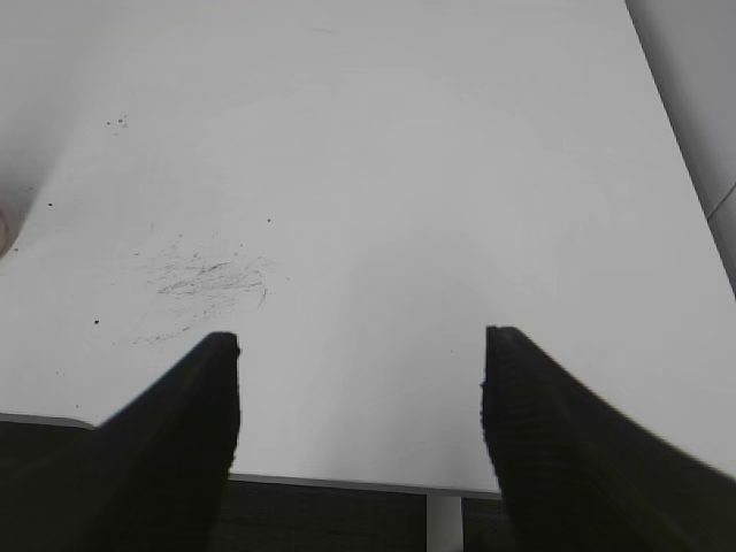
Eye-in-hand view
Tell me the gap between the fingertips and the bottle at [4, 225].
Answer:
About 15.2 inches
